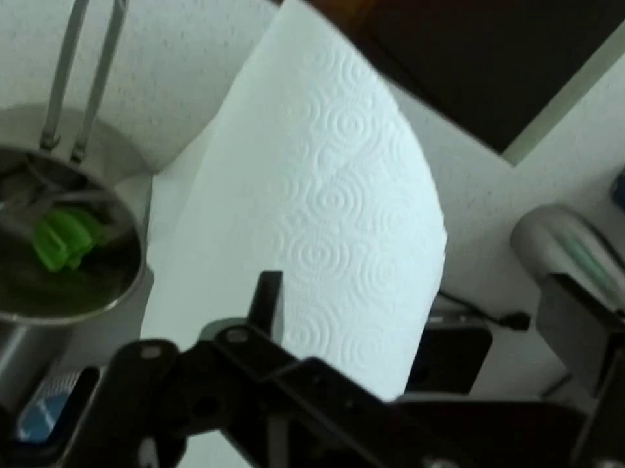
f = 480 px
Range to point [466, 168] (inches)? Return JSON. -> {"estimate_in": 19.4}
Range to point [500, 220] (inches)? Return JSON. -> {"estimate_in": 21.1}
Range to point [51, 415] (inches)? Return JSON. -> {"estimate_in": 21.5}
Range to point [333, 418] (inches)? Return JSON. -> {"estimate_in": 3.2}
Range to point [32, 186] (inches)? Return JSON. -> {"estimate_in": 16.7}
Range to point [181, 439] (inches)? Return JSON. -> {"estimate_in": 4.5}
